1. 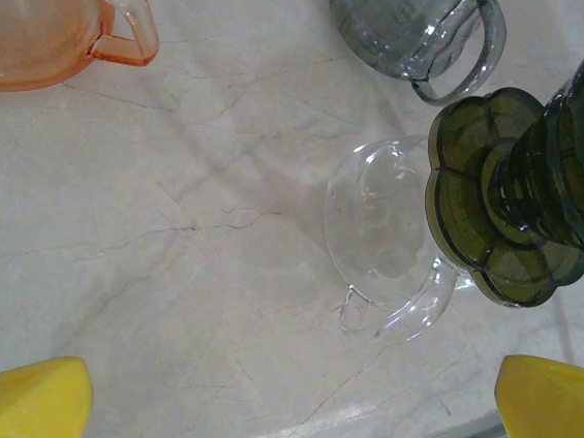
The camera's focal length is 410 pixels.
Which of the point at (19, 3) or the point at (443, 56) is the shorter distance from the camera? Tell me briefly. The point at (19, 3) is the nearer one.
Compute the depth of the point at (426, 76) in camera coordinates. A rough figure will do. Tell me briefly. Maybe 27 centimeters.
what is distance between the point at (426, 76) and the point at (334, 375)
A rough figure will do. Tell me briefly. 20 centimeters or so.
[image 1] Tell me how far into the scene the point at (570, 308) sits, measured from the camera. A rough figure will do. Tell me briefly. Estimated at 32 centimeters.
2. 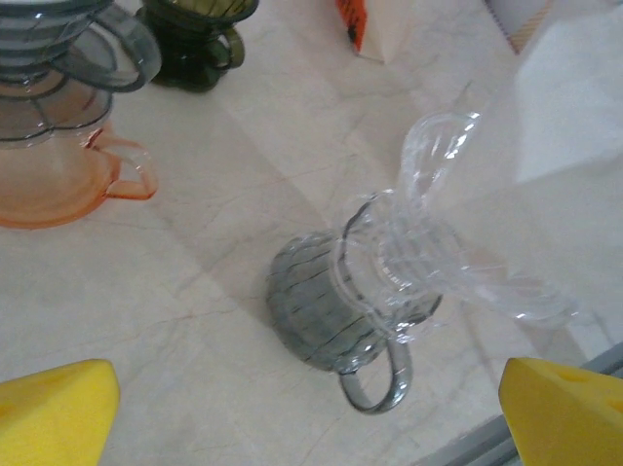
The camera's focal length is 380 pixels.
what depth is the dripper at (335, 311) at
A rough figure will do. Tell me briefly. I'd say 23 centimeters.
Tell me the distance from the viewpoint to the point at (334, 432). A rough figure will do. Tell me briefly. Close to 27 centimeters.
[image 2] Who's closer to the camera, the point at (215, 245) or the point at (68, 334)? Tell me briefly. Closer: the point at (68, 334)
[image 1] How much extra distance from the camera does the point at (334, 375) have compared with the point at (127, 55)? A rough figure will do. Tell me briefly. 5 centimeters behind.
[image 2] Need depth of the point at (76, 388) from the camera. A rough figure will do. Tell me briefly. It's about 8 centimeters away.
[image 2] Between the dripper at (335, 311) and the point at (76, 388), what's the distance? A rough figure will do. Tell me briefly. Best guess: 17 centimeters.
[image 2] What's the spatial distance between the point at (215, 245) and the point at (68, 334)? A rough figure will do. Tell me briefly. Somewhere around 11 centimeters.
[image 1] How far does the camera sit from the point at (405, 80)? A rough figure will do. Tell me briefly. It's about 27 centimeters away.
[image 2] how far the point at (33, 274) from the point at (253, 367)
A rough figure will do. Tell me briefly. I'd say 15 centimeters.
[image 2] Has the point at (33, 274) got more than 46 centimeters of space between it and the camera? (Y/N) N
